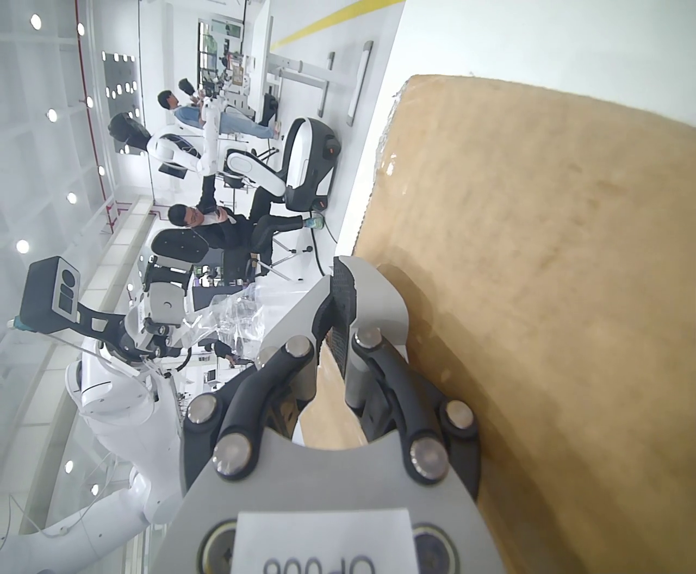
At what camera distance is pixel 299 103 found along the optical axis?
287.4 cm

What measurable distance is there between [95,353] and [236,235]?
1992 millimetres

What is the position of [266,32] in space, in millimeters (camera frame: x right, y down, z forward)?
(-394, -1352, 1372)

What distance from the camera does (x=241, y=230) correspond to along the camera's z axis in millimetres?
2202

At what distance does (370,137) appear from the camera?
416 millimetres

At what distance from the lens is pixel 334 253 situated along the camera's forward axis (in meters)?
2.085

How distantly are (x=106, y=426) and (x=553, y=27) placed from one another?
64.0cm

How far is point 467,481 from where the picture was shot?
0.180 ft

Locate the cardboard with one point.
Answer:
[543,272]

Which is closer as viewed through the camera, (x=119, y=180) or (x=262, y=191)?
(x=262, y=191)

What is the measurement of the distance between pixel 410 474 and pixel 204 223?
92.45 inches

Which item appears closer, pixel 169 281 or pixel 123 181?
pixel 169 281

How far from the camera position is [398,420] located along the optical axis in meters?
0.066

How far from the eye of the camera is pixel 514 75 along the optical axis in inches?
7.57

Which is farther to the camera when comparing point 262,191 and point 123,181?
point 123,181

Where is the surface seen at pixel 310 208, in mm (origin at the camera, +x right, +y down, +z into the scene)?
(-228, -534, 2100)

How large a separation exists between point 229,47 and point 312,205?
15.988 feet

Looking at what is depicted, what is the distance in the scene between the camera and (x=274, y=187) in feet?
6.664
